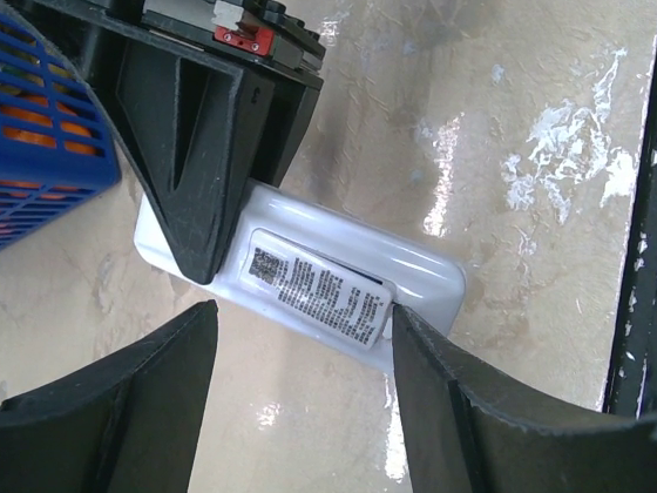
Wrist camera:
The camera sees the point at column 285, row 230 at a depth of 161 millimeters.
The point at column 370, row 393 and the point at column 564, row 143 are 171 millimeters apart.
The photo places the point at column 564, row 143 at a depth of 228 millimeters.
